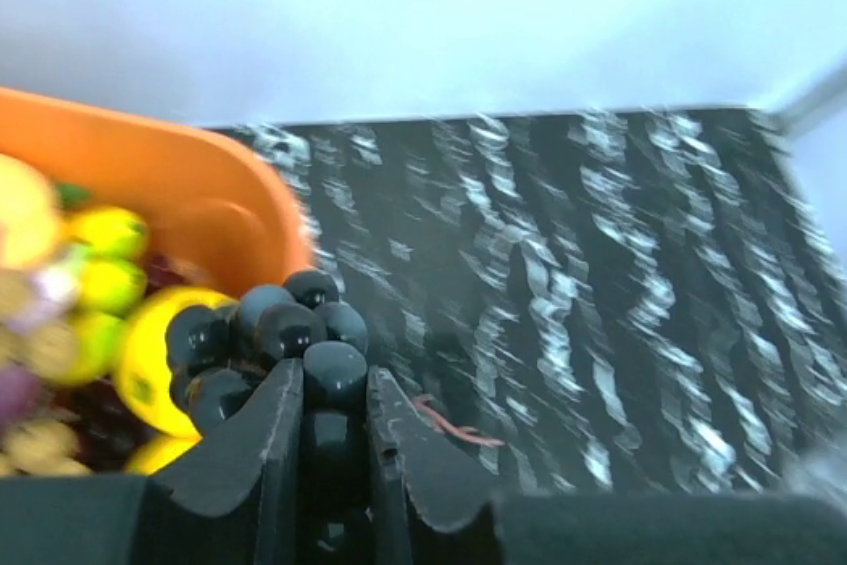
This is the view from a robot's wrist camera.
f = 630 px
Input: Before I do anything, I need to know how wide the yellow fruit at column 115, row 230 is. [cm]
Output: The estimated width of the yellow fruit at column 115, row 230 is 2.7 centimetres.
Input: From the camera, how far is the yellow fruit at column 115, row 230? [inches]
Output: The estimated depth of the yellow fruit at column 115, row 230 from the camera is 13.4 inches.
